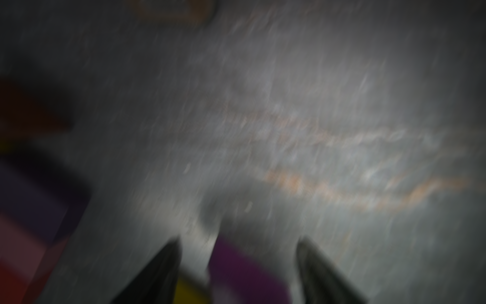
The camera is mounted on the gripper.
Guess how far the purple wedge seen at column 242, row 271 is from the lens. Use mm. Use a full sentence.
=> The purple wedge seen at column 242, row 271 has a depth from the camera of 100 mm.
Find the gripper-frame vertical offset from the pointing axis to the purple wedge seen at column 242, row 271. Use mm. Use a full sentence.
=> To line the gripper up with the purple wedge seen at column 242, row 271 in its own frame, it must move 16 mm down.
